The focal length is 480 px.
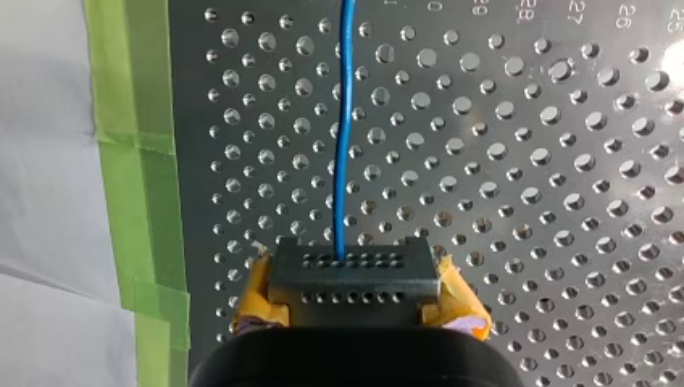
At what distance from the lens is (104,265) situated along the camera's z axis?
0.326m

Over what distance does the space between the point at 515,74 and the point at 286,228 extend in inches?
5.77

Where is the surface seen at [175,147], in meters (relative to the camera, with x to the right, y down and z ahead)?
(-0.097, -0.034, 0.279)

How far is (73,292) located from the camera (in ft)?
1.126

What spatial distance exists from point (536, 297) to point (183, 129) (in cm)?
21.5

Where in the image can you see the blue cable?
(342,145)

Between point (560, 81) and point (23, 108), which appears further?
point (23, 108)

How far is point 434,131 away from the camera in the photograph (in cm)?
24.2

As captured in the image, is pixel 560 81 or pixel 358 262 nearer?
pixel 358 262

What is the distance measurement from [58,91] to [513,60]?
0.251m

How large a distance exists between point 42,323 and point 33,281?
0.037m

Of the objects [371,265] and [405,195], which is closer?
[371,265]

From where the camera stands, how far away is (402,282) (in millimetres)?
111

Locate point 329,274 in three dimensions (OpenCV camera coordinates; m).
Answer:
(-0.003, 0.016, 0.112)

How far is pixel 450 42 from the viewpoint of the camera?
0.227 m

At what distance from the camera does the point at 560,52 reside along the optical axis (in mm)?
216

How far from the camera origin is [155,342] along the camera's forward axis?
1.120 feet

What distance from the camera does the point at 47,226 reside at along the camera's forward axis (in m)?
0.326
